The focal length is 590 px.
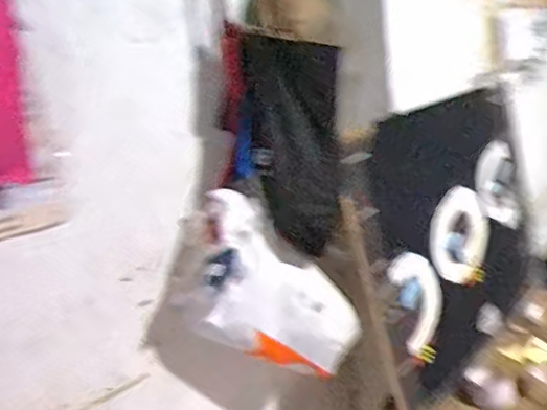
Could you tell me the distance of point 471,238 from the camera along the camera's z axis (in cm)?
132.2

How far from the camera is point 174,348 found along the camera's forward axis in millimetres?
1076

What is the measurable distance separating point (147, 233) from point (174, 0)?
1.538 feet

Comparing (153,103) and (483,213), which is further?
(483,213)

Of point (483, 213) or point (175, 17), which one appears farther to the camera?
point (483, 213)

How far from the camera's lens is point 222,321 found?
97.6 cm

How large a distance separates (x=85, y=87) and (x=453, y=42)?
37.46 inches

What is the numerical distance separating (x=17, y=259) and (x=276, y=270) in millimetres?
409

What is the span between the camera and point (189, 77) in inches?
49.93

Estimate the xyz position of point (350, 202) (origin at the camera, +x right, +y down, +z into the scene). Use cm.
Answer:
(13.4, -0.5, 101.8)

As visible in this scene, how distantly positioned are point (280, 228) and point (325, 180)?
0.110 m

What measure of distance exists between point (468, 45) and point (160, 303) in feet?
3.607

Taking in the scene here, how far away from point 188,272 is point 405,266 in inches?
16.38

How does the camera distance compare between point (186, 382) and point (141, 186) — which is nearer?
point (186, 382)

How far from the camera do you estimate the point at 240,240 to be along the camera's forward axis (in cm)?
98.5

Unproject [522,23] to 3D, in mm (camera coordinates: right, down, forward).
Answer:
(852, -621, 2011)

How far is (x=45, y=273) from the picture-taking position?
0.871 meters

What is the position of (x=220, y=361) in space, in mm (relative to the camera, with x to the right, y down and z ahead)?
(-103, 301, 1134)

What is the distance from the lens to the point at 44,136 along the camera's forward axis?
0.799 metres

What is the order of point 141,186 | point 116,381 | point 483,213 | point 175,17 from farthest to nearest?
point 483,213 → point 141,186 → point 175,17 → point 116,381

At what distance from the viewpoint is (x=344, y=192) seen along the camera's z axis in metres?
1.001

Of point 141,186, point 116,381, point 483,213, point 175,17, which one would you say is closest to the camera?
point 116,381

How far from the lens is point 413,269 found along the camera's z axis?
3.754 ft
